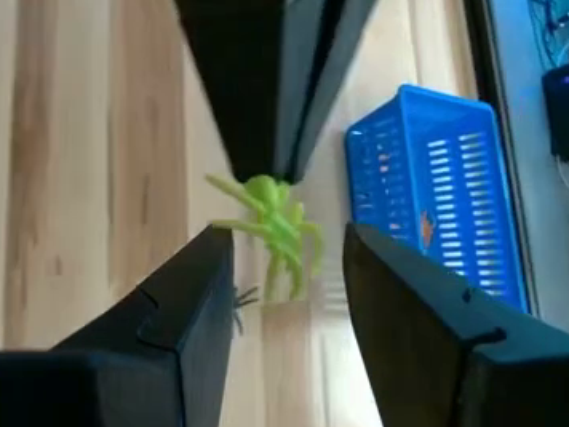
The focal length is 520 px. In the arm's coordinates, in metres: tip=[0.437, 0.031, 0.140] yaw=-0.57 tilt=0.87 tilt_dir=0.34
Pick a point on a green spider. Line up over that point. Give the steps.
Green spider: pixel (278, 226)
Where the gripper would land: (295, 243)
Offset right in the picture ≈ -0.006 m
Offset up in the picture ≈ 0.003 m
Picture right, in the arm's axes = (cos(yaw), sin(yaw)) = (cos(-0.57), sin(-0.57)) = (0.842, -0.540)
Picture up, in the arm's axes = (-sin(yaw), cos(yaw)) = (0.540, 0.842)
Move = offset right * picture right + offset up * picture up = -0.006 * (0.842, -0.540) + 0.003 * (0.540, 0.842) = (-0.003, 0.006) m
New position = tip + move = (0.437, 0.031) + (-0.003, 0.006) = (0.434, 0.037) m
Length of the move = sqrt((-0.003)^2 + 0.006^2) = 0.007 m
Lined up already (within 0.02 m)? 0.007 < 0.02, so yes
